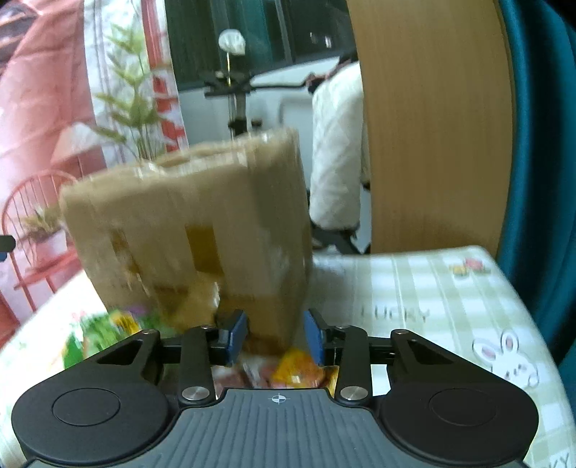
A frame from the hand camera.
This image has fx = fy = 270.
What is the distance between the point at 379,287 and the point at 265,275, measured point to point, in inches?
8.4
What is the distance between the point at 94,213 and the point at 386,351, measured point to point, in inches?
12.3
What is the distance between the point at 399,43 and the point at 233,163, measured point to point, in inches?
18.7
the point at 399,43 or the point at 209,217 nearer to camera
point at 209,217
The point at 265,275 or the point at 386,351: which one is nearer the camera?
point at 386,351
